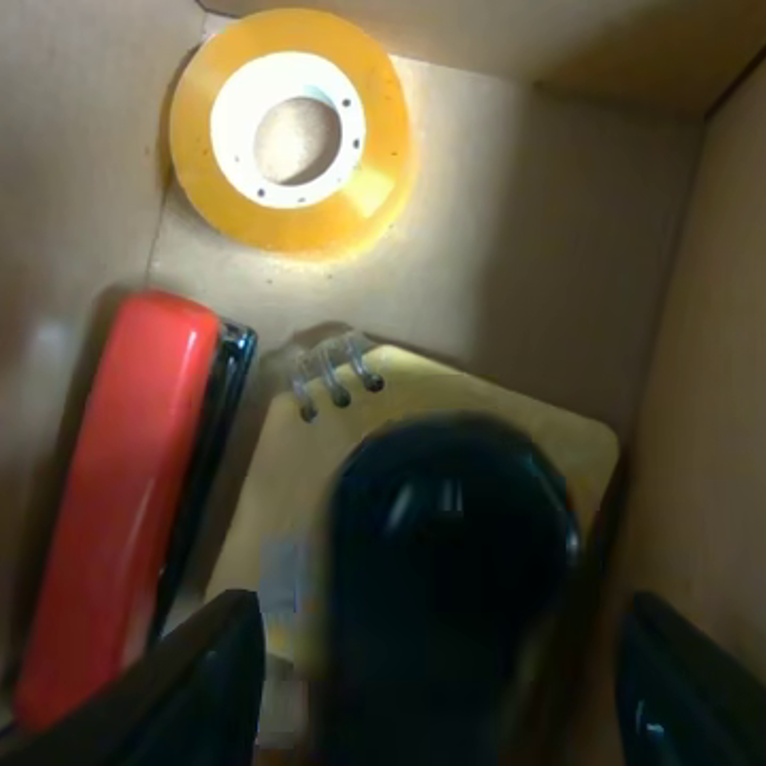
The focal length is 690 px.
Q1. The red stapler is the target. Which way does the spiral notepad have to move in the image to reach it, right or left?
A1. left

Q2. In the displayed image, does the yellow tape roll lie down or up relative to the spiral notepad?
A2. up

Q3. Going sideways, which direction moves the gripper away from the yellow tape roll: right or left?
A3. right

